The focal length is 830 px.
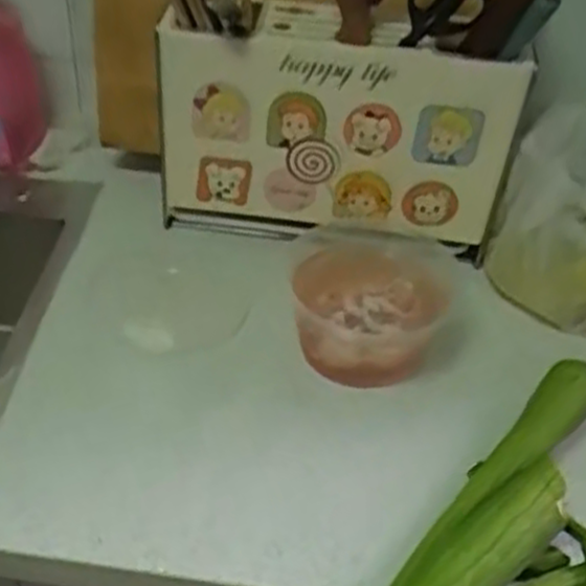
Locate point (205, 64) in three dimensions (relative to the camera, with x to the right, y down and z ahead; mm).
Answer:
(-85, -214, 821)

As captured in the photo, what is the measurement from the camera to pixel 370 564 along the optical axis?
0.661 metres

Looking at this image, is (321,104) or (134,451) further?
(321,104)

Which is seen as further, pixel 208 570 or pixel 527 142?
pixel 527 142

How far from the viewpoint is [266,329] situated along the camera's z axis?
0.832 metres

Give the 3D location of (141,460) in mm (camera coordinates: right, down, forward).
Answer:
(-138, 153, 736)

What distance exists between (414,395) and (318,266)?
15.8 centimetres

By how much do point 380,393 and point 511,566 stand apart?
24.6cm

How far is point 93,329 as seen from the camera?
0.830 m

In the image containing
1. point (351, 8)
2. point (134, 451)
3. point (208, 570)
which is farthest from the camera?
point (351, 8)

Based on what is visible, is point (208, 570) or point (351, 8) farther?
point (351, 8)

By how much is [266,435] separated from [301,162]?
29.1cm

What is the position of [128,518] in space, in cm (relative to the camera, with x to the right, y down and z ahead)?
(-14.0, 19.2, 68.1)

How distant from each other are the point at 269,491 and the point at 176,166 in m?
0.410

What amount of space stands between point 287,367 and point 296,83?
27.1 centimetres

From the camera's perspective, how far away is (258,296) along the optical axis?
2.811ft

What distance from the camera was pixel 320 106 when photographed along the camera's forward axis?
33.06 inches

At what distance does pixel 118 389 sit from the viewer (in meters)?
0.789

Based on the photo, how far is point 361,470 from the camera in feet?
2.416

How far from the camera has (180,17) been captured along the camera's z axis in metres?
0.834

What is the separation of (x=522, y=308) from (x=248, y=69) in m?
0.369

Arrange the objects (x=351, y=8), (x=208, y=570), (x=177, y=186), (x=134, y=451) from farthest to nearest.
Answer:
(x=177, y=186)
(x=351, y=8)
(x=134, y=451)
(x=208, y=570)

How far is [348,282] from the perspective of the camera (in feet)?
2.701
